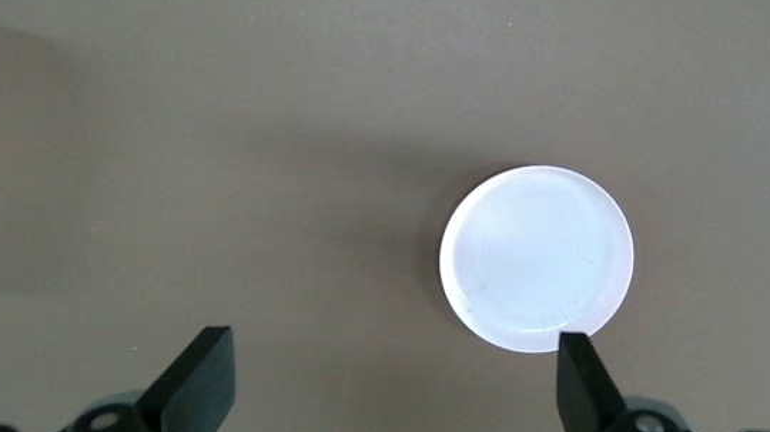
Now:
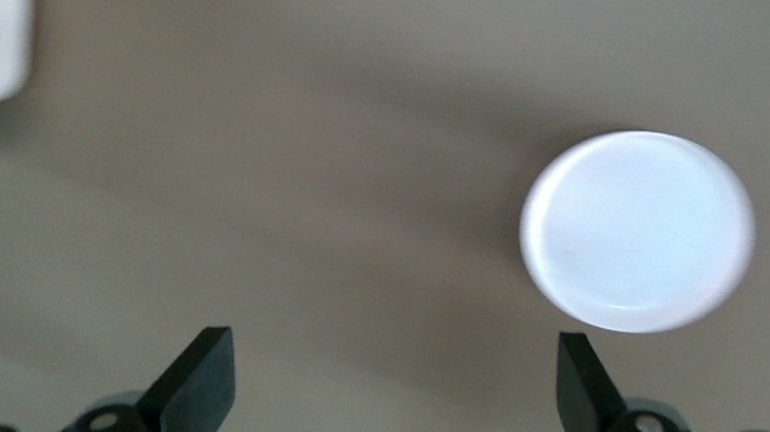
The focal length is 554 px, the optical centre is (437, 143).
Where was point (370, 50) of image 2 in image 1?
[279, 116]
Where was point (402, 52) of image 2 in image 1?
[310, 114]
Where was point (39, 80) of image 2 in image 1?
out of view
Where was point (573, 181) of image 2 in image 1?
[478, 218]
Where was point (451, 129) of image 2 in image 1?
[362, 181]
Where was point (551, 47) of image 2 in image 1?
[445, 100]
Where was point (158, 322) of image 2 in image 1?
hidden
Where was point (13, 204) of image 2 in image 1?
out of view
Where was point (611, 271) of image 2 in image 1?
[522, 298]
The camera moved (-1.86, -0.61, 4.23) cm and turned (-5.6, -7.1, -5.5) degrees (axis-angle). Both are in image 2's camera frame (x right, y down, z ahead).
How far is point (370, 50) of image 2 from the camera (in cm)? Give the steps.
In image 1: (279, 116)
Lens distortion: small
With the camera's turn undone = (279, 116) rotated by (5.6, 7.1, 5.5) degrees = (356, 51)
Shift in x = 356 - 370 = -14 px
Pixels from centre = 356 - 437 = -81 px
Depth = (focal length * move right - pixels from centre * move ahead) / shift = (554 * (-1.86) - (-81) * 4.23) / (-14) = (-1030.44 - (-342.63)) / (-14) = -687.81 / (-14) = 49.1 cm
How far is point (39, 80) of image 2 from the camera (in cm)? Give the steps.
In image 1: out of view, so can't triangulate
Depth ≈ 54.4 cm
